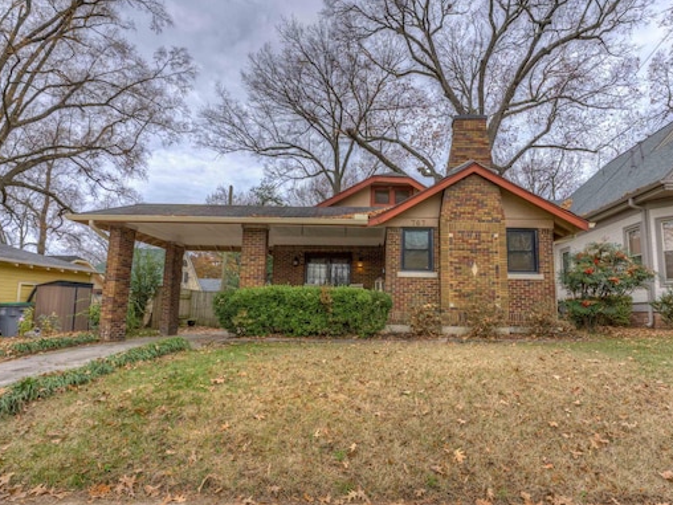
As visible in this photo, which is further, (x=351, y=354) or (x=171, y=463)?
(x=351, y=354)

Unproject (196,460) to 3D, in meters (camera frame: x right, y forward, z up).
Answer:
(-1.17, 3.20, -1.75)

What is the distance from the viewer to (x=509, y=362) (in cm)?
553

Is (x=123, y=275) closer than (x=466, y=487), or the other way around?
(x=466, y=487)

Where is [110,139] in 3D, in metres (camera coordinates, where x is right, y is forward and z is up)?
(-10.78, 18.65, 5.37)

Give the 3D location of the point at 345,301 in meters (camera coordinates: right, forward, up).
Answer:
(0.20, 8.63, -1.11)

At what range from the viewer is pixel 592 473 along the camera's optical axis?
3008 mm

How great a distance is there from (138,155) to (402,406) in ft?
63.5

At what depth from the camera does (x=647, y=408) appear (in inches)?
153

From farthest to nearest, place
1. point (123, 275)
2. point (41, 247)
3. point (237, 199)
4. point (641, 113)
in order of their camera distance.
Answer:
1. point (237, 199)
2. point (41, 247)
3. point (641, 113)
4. point (123, 275)

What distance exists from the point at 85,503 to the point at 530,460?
3.48 m

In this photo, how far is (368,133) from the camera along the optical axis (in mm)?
20727

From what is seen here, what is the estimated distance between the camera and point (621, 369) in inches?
203

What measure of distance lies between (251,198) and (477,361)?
1013 inches

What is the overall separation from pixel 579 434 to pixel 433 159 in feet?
63.8

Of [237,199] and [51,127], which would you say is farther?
[237,199]

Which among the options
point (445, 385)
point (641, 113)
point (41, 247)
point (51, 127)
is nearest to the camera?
point (445, 385)

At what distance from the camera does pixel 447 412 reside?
3862mm

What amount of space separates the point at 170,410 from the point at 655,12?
21724 mm

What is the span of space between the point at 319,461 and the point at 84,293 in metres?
12.1

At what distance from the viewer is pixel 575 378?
4736 mm

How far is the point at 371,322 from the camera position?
864cm

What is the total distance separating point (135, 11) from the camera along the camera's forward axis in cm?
1602
